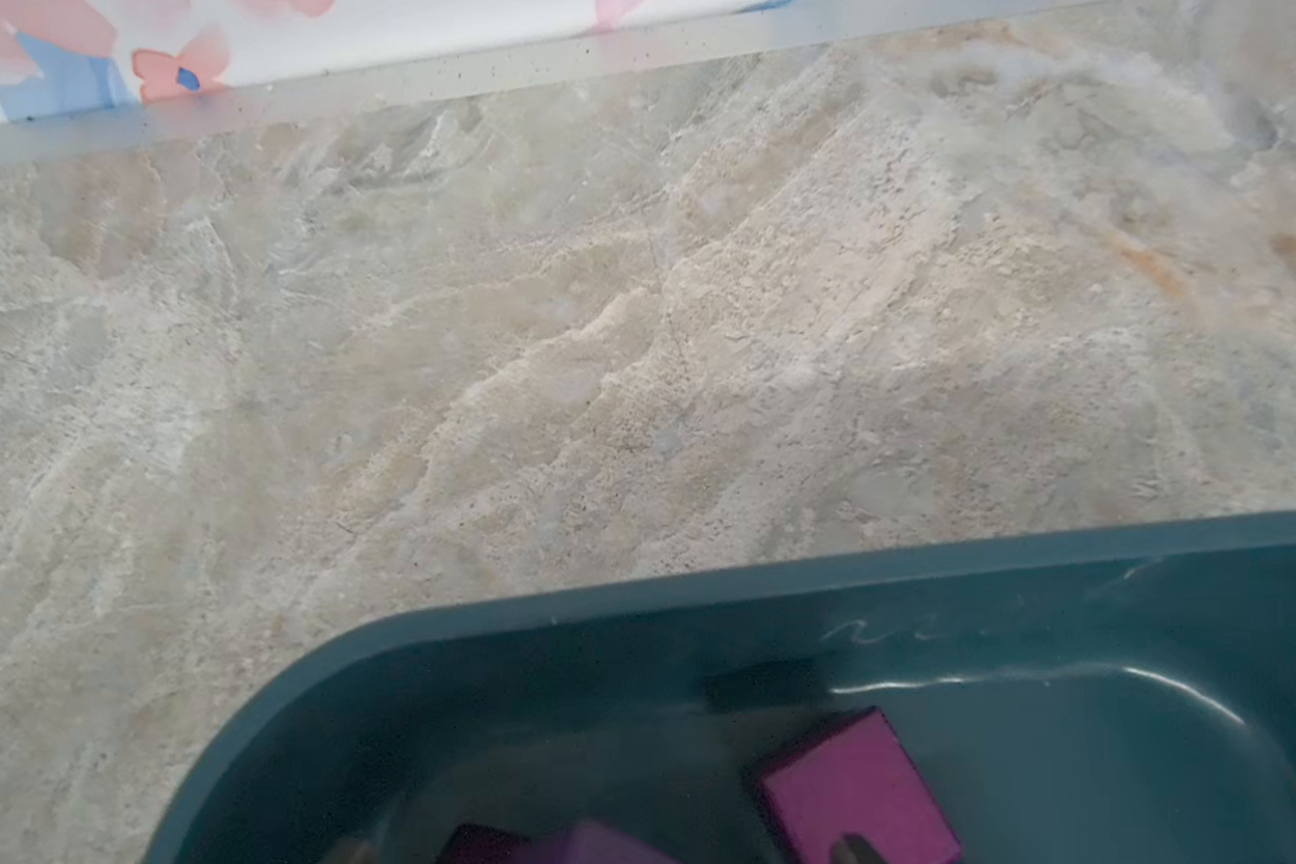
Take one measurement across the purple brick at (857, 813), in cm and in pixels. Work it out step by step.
True span ~ 2.9 cm
Edge pixels: (789, 854), (920, 777)
Span in the image = sqrt((920 - 789)**2 + (854 - 777)**2) = 152 px
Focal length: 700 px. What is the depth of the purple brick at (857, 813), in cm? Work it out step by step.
Depth = focal length * true span / span in the image = 700 * 2.9 / 152 = 13.4 cm
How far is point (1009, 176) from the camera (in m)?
0.220
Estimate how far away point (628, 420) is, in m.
0.199
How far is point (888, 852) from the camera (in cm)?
13.4
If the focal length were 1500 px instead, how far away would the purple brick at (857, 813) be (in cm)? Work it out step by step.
Depth = focal length * true span / span in the image = 1500 * 2.9 / 152 = 28.6 cm
